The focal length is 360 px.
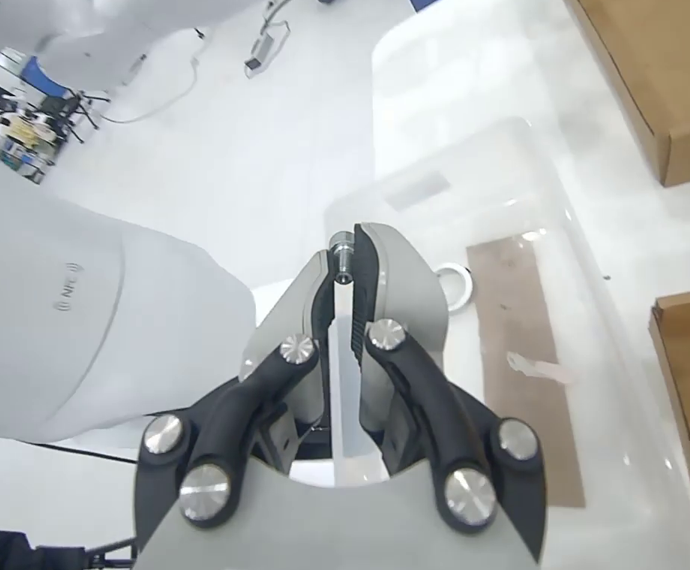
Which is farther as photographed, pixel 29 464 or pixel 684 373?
pixel 29 464

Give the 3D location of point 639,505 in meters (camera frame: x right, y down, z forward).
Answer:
(0.196, 0.146, 0.241)

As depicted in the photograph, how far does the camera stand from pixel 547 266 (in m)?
0.316

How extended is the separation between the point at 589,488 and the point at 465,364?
4.65 inches

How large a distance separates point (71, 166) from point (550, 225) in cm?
487.2

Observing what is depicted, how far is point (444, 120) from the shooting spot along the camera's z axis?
421mm

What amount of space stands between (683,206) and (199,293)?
0.428 metres

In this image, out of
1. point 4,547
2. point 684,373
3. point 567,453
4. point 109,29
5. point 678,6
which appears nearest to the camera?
point 684,373

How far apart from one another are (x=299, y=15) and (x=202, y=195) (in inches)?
58.17

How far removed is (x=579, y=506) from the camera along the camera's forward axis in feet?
0.849

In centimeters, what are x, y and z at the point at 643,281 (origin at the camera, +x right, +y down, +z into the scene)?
(23.0, -0.2, 27.3)

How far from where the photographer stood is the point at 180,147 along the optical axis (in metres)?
2.614

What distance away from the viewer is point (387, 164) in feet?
1.492

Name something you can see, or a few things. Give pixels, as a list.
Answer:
- white ring [459, 279]

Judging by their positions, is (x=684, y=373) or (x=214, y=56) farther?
(x=214, y=56)

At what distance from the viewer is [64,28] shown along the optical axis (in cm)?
35.8

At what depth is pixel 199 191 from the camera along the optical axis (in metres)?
2.239

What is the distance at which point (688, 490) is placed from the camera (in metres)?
0.227
